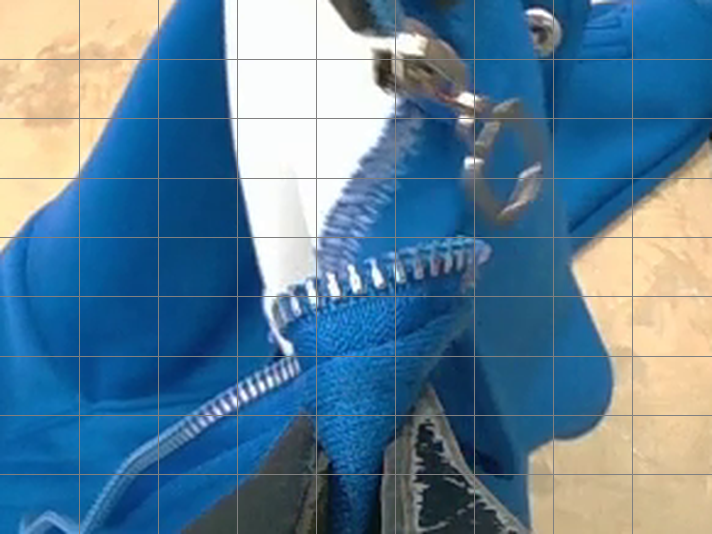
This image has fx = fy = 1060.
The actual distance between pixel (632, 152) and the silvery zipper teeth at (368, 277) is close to 44 centimetres.
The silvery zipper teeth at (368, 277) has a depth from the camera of 12 centimetres.
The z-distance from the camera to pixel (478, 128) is 16 centimetres.
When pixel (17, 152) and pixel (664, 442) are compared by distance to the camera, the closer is pixel (664, 442).
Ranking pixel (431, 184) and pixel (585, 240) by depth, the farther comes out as pixel (585, 240).
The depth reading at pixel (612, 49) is 54 centimetres.
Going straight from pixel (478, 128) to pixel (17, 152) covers 58 centimetres.
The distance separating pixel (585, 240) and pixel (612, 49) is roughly 10 centimetres.
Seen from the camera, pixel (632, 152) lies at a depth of 54 centimetres.
